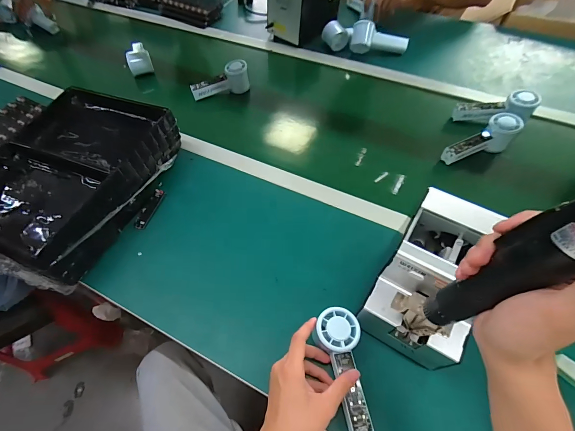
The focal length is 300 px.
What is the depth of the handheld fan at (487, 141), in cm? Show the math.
Edge pixels: (447, 165), (519, 117)
True span: about 18.1 cm
Span in the image = sqrt((519 - 447)^2 + (165 - 117)^2) = 87 px
Depth = focal length * true span / span in the image = 300 * 18.1 / 87 = 62.4 cm
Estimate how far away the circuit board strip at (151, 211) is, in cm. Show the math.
Edge pixels: (161, 189), (137, 229)
True span: about 9.1 cm
Span in the image = sqrt((161 - 137)^2 + (229 - 189)^2) = 47 px
Depth = focal length * true span / span in the image = 300 * 9.1 / 47 = 58.1 cm
